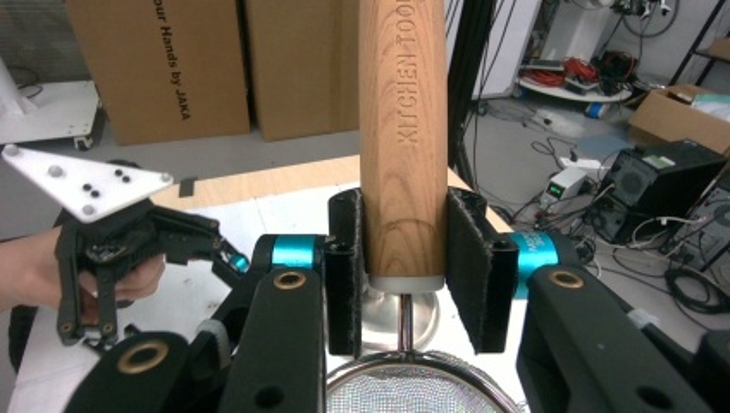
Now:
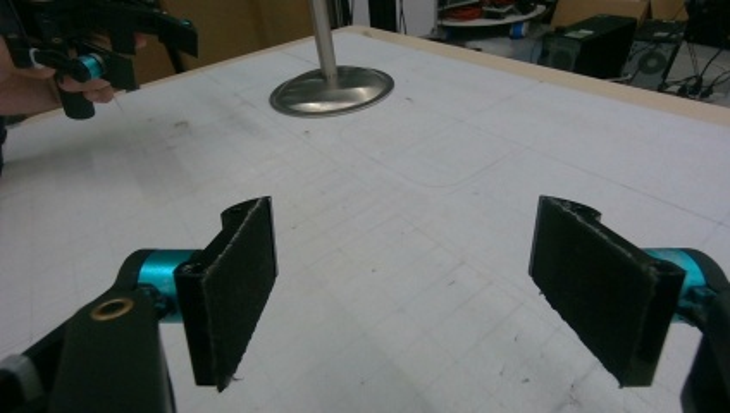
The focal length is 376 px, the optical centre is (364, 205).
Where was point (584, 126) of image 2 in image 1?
out of view
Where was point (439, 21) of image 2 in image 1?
[517, 79]
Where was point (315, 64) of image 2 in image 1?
hidden
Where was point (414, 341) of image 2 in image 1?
out of view
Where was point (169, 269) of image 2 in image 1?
on the gripper
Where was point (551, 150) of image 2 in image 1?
out of view
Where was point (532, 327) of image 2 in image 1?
out of view
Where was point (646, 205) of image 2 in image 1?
out of view
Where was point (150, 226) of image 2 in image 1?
out of view
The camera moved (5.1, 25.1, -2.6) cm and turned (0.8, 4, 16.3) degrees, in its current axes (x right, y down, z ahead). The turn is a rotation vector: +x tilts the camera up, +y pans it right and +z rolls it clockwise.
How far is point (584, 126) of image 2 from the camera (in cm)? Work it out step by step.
Same point in image 1: out of view, so can't triangulate
Depth by eye: about 32.2 cm
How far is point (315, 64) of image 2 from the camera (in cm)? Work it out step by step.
Same point in image 1: hidden, so can't triangulate
Depth by eye: about 53.8 cm
